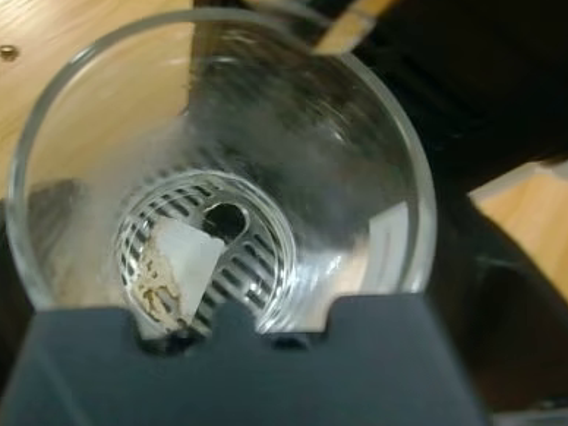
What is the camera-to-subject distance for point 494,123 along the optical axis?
8.6cm

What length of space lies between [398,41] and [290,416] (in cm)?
6.7

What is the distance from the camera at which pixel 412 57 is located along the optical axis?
0.085 metres

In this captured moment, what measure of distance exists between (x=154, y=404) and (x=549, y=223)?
230 millimetres

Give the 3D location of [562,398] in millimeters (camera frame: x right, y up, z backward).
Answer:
(43, -29, -74)

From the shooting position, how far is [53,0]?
0.194 meters

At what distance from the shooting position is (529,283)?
0.079 m

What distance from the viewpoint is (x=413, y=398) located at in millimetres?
49

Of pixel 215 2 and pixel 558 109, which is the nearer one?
pixel 558 109

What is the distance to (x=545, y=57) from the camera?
7.0cm

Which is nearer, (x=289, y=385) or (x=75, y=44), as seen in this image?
(x=289, y=385)

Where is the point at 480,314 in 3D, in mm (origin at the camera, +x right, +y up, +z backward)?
(36, -19, -87)

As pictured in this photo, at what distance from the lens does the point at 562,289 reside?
8.58 inches

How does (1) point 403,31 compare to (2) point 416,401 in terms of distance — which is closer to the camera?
(2) point 416,401

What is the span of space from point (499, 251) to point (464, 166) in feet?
0.073

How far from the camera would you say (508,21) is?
6.8 cm
